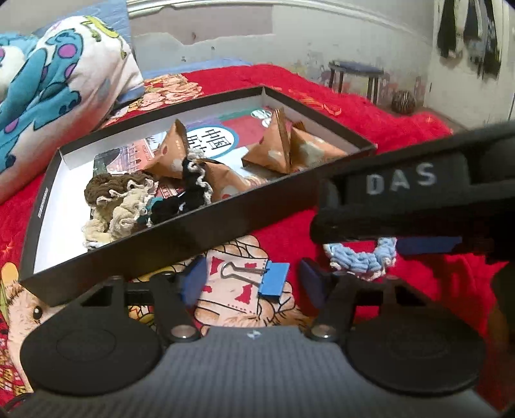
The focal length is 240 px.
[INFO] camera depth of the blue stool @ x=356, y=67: 1.00 meters
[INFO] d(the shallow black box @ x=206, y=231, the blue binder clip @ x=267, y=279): 0.05 meters
